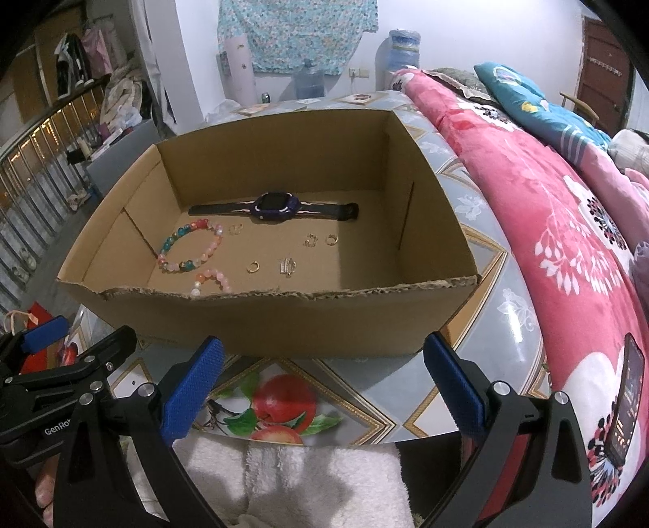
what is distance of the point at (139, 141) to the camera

113.5 cm.

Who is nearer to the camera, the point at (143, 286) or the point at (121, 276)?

The point at (121, 276).

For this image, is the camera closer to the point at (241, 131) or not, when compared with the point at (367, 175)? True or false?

True.

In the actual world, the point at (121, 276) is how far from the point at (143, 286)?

4.0 cm.

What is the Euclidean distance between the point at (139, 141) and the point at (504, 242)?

183.6 cm.

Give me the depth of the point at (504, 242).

23.2 cm.

